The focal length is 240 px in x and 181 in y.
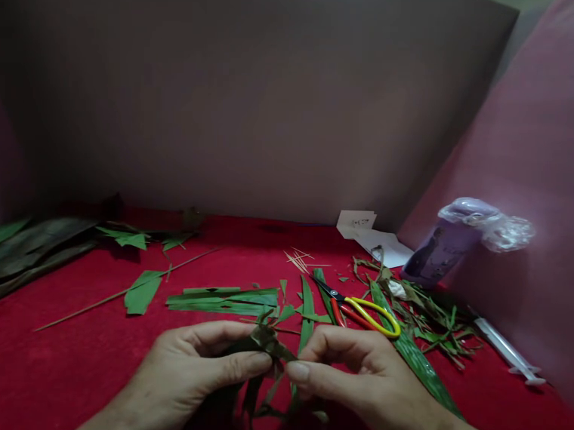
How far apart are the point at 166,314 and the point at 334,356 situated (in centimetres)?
22.0

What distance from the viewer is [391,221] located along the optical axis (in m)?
0.634

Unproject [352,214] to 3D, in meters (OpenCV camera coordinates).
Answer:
(0.179, -0.001, 0.639)

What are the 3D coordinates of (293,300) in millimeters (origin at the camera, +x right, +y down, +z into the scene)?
(10, 170, 354)

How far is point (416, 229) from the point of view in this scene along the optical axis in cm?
56.8

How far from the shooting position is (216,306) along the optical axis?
32.4 centimetres

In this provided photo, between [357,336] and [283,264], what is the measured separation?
26.9 centimetres

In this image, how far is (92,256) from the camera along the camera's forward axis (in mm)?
389

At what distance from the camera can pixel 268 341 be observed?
0.184 m

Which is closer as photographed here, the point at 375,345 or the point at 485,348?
the point at 375,345

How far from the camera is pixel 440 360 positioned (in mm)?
297

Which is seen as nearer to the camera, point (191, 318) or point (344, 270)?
point (191, 318)

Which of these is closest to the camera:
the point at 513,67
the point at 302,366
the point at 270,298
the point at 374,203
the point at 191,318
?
the point at 302,366

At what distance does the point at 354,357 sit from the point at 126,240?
394mm

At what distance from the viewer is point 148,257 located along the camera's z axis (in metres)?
0.404

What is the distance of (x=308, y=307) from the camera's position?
0.342 metres

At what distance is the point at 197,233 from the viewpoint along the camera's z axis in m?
0.487

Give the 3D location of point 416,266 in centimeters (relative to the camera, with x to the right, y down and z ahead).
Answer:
(23.9, 12.5, 42.7)

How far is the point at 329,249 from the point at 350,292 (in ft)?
0.468

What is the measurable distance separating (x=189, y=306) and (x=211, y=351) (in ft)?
0.463

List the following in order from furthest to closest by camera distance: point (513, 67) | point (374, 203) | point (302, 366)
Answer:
point (374, 203)
point (513, 67)
point (302, 366)

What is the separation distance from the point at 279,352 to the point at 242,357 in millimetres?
28

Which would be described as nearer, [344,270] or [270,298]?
[270,298]
